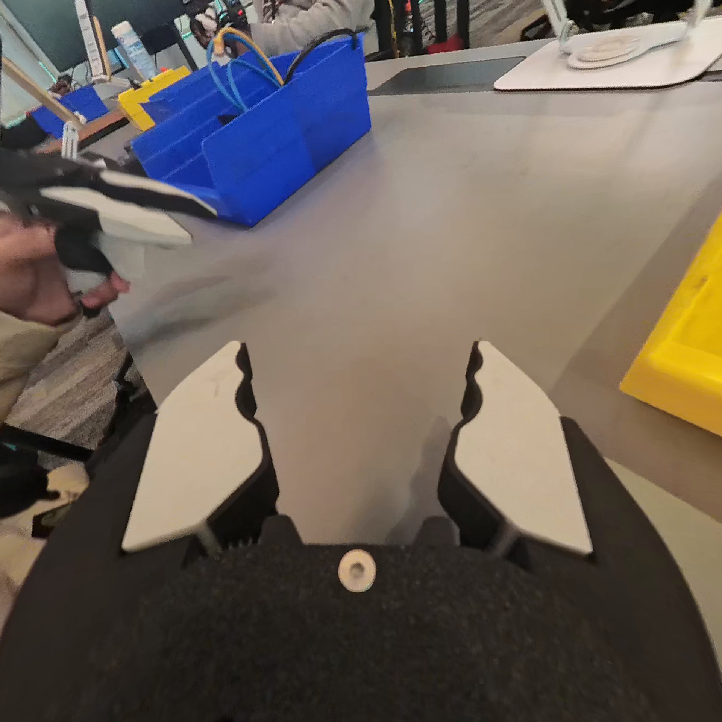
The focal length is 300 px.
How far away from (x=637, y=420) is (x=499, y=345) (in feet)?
0.255

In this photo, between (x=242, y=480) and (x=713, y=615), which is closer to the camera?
(x=242, y=480)

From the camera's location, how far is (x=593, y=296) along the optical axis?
19.9 centimetres

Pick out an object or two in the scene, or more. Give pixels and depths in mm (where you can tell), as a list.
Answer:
- blue bin [273, 148]: 369 mm
- white mat [587, 78]: 361 mm
- black cable [319, 41]

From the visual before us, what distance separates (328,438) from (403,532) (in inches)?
2.74

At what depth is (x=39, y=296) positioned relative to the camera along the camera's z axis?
10.50 inches

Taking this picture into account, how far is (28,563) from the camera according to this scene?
20.7 cm

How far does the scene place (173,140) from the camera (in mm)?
452

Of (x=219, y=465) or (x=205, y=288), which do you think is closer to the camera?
(x=219, y=465)

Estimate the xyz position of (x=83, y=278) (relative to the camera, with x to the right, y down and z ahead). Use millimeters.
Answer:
(-247, -74, 270)

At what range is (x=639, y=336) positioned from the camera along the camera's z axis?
0.574ft

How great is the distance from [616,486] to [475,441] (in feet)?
0.098

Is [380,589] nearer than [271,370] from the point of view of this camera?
Yes

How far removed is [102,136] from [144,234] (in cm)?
208.7

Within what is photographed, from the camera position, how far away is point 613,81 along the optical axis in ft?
1.123

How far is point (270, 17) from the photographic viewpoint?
3.364 feet

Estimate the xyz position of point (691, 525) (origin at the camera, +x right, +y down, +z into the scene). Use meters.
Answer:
(0.136, 0.068, 0.125)

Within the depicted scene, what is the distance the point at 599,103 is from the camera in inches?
13.06
